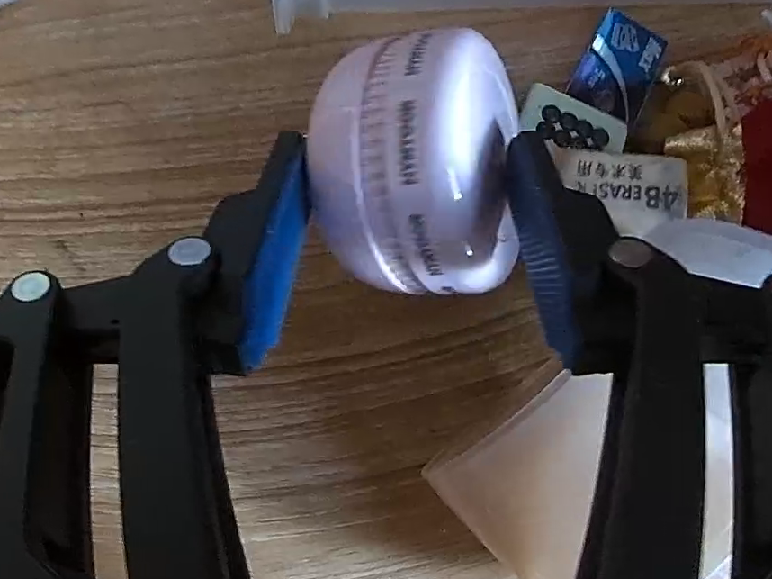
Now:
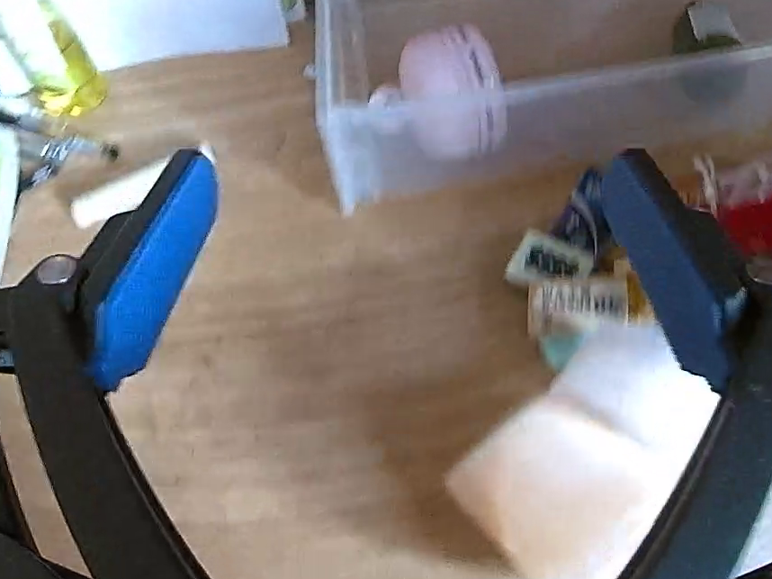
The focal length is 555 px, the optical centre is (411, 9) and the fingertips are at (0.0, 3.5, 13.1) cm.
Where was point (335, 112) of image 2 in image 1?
out of view
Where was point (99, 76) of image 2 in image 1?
out of view
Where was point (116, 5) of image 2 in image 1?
out of view
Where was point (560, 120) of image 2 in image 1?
out of view
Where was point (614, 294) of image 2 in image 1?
[669, 182]
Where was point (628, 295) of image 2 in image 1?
[689, 183]
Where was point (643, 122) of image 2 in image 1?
out of view
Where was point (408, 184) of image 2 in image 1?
out of view
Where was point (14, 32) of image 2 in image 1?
out of view
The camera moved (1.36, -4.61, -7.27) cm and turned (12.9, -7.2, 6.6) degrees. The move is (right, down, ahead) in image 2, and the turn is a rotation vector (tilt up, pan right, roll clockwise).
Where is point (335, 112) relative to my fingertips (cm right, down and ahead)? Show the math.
Match in image 1: out of view, so can't triangulate
Depth ≈ 19.9 cm
Right of the camera = (x − centre x) × depth / focal length = (335 − 411) × 19.9 / 555 = -2.7 cm
Down from the camera = (y − centre y) × depth / focal length = (112 − 9) × 19.9 / 555 = 3.7 cm
Offset = (right, down, depth) − fingertips = (-2.7, 3.7, 19.9) − (0.0, 3.5, 13.1) = (-2.7, 0.2, 6.8) cm
Between the fingers? no
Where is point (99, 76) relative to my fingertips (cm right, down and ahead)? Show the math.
Match in image 1: out of view, so can't triangulate
Depth ≈ 30.3 cm
Right of the camera ≈ -19.3 cm
Down from the camera ≈ 4.2 cm
Offset = (right, down, depth) − fingertips = (-19.3, 4.2, 30.3) − (0.0, 3.5, 13.1) = (-19.3, 0.7, 17.2) cm
Between the fingers? no
